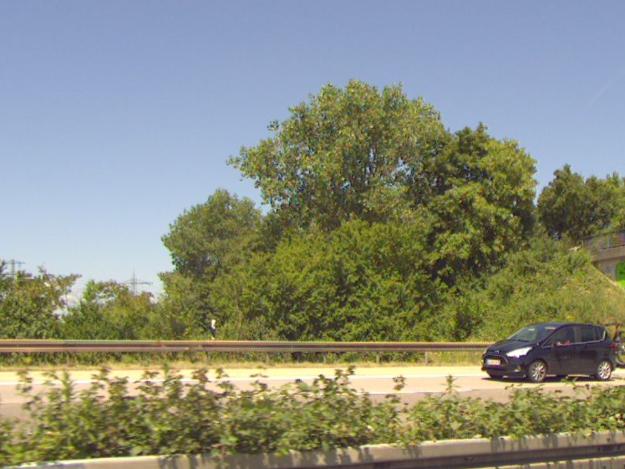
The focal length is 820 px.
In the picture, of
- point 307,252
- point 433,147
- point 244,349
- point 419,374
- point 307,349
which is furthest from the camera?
point 433,147

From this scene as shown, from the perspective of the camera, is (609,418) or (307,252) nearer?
(609,418)

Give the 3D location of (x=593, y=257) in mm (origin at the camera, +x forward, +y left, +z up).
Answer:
(50238, -17277, -1347)

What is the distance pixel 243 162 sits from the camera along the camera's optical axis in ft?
175

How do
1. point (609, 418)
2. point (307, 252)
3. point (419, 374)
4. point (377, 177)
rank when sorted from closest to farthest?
point (609, 418) < point (419, 374) < point (307, 252) < point (377, 177)

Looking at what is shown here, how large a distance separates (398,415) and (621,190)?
2270 inches

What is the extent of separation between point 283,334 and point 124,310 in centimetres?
526

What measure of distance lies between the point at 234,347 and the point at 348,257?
6090 millimetres

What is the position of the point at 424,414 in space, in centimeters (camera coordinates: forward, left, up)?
(550, -77, -117)

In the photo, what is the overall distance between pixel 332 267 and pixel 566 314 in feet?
57.1

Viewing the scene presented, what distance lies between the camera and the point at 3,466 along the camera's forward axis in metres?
3.85

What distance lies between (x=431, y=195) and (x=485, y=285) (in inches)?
267

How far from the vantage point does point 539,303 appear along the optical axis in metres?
45.0

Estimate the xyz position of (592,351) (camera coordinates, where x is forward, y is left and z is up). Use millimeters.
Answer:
(22163, -7671, -3079)

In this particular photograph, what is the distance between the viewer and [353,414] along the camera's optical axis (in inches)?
184

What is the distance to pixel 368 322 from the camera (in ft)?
99.8

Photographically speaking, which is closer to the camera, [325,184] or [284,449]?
[284,449]

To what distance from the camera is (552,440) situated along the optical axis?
5.66 metres

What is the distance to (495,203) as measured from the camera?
168 ft

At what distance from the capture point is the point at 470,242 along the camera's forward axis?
50833 mm

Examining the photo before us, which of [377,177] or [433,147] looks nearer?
[377,177]

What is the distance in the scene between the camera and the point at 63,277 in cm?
2641

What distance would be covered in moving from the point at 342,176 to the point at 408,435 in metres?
47.9
